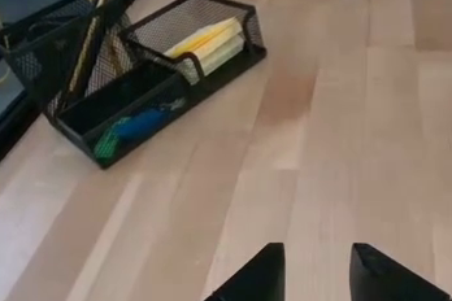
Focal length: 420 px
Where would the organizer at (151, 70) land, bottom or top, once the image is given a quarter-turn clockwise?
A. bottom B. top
B
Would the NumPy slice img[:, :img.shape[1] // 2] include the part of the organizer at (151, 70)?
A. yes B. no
A
